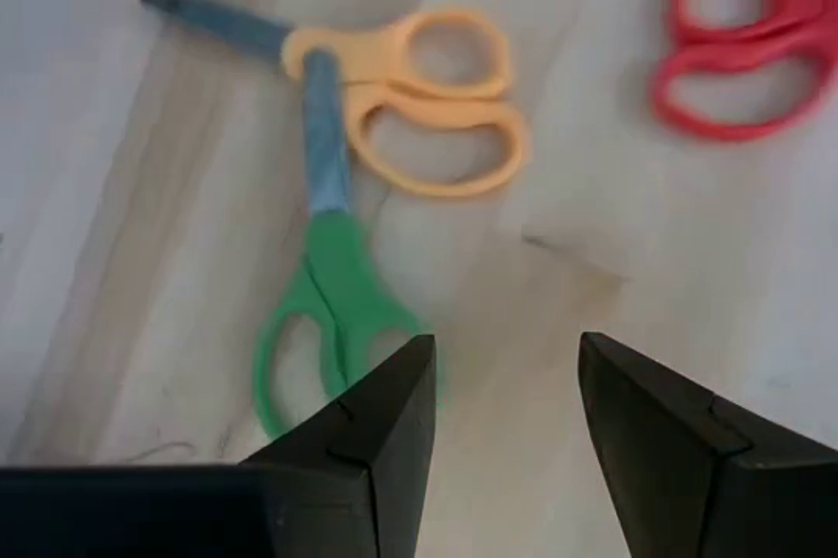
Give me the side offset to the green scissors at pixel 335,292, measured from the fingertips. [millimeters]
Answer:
50 mm to the left.
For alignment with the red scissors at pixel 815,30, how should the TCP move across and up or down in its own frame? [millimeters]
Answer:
93 mm to the right, then 72 mm up.
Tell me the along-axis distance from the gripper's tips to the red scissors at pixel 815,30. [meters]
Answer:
0.070 m.
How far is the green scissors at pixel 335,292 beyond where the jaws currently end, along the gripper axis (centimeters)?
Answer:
4.2 cm.
